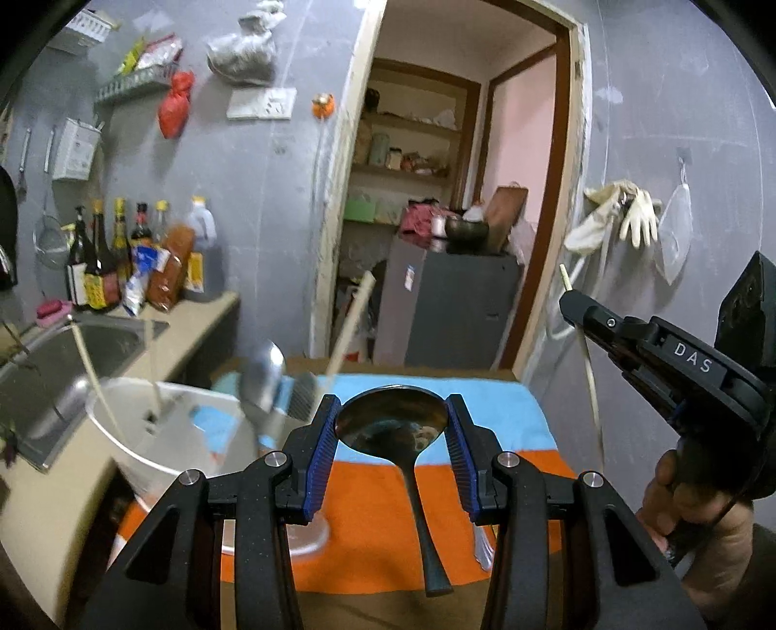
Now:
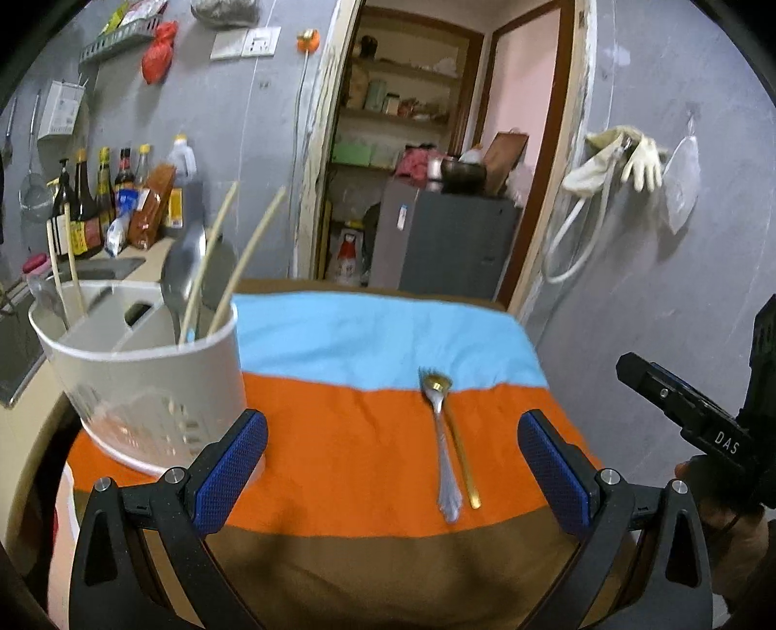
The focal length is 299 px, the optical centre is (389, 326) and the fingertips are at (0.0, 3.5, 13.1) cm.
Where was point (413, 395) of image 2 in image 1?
[447, 470]
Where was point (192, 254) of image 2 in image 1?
[264, 366]
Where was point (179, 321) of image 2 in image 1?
[260, 432]
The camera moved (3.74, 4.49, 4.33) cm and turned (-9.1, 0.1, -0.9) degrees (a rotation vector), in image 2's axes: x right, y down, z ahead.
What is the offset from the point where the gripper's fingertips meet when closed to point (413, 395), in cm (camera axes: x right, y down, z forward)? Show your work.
In image 1: (447, 470)
Lens distortion: too large to triangulate
Estimated depth ≈ 29.6 cm
Right of the camera = (x − centre x) × depth / focal length = (413 − 389) × 29.6 / 299 = 2.4 cm
Down from the camera = (y − centre y) × depth / focal length = (395 − 326) × 29.6 / 299 = 6.8 cm
From the fingertips = (right, down, depth) − fingertips = (2.4, 6.8, 29.6) − (0.0, 3.5, 13.1) = (2.4, 3.3, 16.5) cm
Between the fingers? no
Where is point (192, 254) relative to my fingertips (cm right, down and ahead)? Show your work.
In image 1: (264, 366)
Lens distortion: too large to triangulate
Estimated depth ≈ 15.0 cm
Right of the camera ≈ -12.1 cm
Down from the camera ≈ -4.4 cm
From the fingertips = (right, down, depth) − fingertips = (-12.1, -4.4, 15.0) − (0.0, 3.5, 13.1) = (-12.1, -7.9, 1.9) cm
Between the fingers? no
